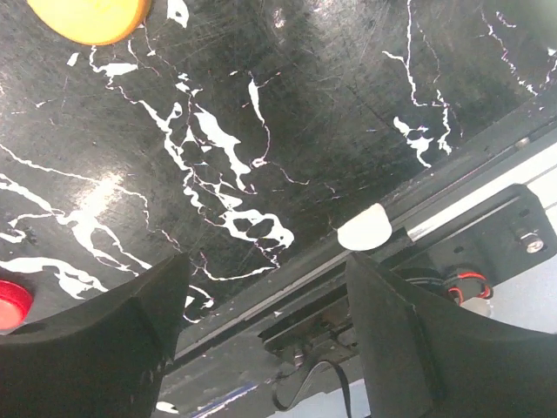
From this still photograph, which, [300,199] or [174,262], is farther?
[300,199]

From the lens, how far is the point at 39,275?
21.0 centimetres

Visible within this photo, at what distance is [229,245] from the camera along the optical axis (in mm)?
213

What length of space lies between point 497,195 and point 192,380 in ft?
0.861

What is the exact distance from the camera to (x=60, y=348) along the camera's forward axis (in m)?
0.060

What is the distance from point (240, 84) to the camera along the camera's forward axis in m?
0.157

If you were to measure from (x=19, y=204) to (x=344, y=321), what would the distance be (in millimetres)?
206

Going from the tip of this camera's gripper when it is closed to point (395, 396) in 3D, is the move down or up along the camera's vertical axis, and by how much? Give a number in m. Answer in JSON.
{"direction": "down", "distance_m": 0.026}

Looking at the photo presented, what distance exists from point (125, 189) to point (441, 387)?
160 millimetres

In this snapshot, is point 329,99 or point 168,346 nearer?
point 168,346

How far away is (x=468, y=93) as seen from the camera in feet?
0.563

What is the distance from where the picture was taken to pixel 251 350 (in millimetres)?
285

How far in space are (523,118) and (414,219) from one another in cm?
7.3

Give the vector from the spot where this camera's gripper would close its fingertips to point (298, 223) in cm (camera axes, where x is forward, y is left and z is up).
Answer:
(6.0, -1.5, 1.3)

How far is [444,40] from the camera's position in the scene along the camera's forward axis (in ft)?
0.510

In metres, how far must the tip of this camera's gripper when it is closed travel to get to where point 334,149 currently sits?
0.067

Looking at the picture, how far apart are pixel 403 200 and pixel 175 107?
12.8cm

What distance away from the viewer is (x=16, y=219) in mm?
185

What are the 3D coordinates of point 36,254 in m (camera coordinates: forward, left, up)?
(0.200, 0.131, -0.025)

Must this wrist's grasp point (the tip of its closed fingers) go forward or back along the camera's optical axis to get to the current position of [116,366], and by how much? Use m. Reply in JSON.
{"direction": "back", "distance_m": 0.069}

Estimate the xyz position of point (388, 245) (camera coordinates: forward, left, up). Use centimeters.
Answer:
(23.1, -6.7, -2.2)

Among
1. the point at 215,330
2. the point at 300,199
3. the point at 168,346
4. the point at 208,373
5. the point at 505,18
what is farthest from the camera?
the point at 208,373

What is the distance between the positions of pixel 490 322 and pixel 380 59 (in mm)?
117

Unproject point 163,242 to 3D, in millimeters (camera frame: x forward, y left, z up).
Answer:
(206, 63, -18)

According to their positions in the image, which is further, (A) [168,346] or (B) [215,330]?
(B) [215,330]

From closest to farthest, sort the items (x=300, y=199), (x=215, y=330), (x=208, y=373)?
(x=300, y=199)
(x=215, y=330)
(x=208, y=373)

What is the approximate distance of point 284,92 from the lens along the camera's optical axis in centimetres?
16.1
